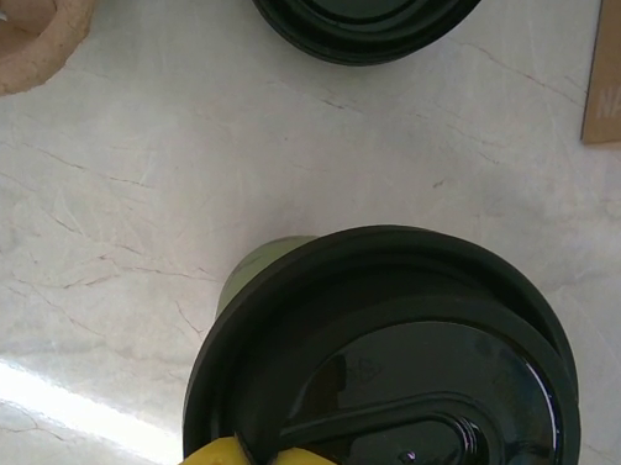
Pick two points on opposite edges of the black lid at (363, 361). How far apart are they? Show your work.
Real size ~ 7.8 cm
Opposite edges: (228, 309), (577, 445)
Size in the image = sqrt((577 - 228)**2 + (445 - 309)**2) = 375 px
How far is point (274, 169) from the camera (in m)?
0.20
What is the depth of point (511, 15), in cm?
19.4
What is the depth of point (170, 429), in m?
0.21
